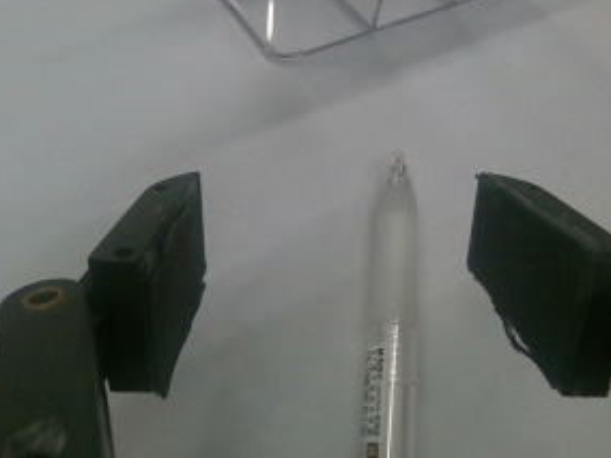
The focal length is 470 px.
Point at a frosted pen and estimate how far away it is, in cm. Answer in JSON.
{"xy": [390, 377], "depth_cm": 11.2}
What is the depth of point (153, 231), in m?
0.072
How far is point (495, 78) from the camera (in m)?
0.174
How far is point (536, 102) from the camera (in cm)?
16.9
